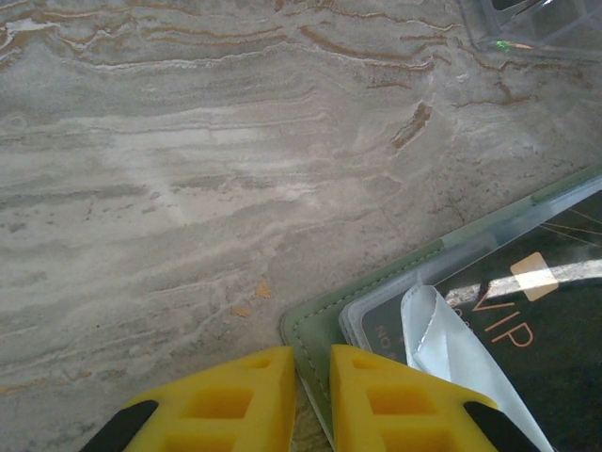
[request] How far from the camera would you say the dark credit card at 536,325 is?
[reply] That's 4.1 inches.
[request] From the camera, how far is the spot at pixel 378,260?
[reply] Around 4.4 inches.
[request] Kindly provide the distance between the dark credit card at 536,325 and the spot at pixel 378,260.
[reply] My estimate is 1.9 inches.
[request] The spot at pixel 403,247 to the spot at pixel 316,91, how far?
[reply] 2.2 inches or so.
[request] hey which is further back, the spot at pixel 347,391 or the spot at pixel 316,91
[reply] The spot at pixel 316,91 is further.
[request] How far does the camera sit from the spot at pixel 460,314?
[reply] Roughly 3.8 inches from the viewpoint.
